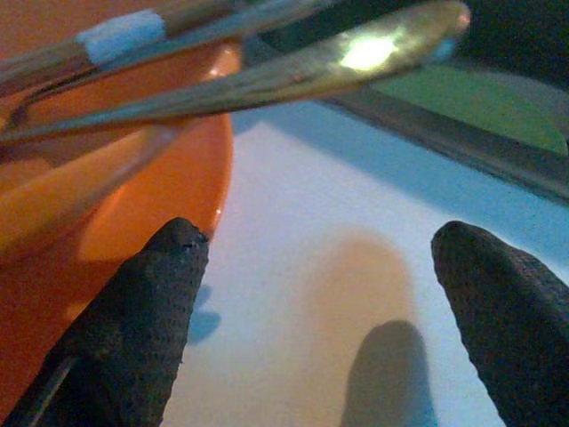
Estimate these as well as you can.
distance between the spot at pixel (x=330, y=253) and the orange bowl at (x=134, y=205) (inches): 2.9
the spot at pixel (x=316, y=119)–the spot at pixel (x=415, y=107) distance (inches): 2.0
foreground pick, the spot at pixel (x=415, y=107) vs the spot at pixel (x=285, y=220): spot at pixel (x=285, y=220)
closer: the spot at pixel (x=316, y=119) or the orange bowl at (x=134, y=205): orange bowl at (x=134, y=205)
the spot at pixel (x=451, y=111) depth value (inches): 6.9
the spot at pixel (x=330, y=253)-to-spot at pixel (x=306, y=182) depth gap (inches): 0.9
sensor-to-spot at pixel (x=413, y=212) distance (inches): 5.4
